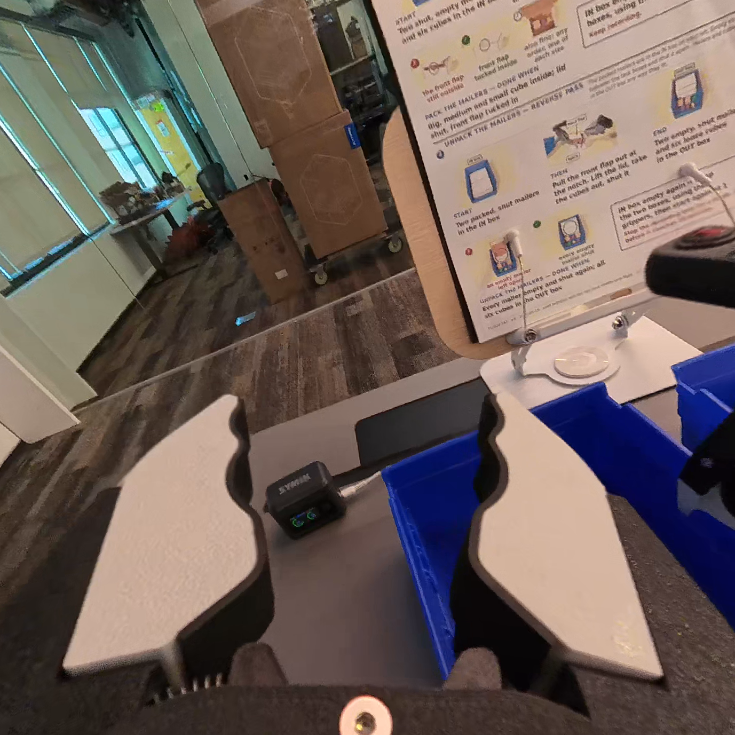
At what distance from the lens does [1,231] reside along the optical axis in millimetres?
3769

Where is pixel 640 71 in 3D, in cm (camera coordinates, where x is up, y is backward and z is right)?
(23.2, -38.2, 22.1)

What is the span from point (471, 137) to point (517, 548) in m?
0.389

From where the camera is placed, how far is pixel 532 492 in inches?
3.37

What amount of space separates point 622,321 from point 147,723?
62.2 centimetres

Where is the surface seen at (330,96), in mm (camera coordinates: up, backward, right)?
(1522, -2743, -209)

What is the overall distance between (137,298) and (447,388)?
5.369m

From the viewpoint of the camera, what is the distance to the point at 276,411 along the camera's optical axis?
211.2 centimetres

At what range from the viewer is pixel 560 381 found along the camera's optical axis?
1.747ft

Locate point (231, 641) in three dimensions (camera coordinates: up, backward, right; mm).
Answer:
(-45, -63, -22)

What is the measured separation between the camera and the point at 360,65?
5451 millimetres

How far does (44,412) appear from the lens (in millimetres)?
2835

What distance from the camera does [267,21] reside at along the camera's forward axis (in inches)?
100.90

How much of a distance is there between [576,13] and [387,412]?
435 mm

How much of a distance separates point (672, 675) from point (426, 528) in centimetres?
38.8

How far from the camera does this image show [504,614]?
61 millimetres

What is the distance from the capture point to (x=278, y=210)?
317.8 cm

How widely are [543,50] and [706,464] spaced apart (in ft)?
1.120
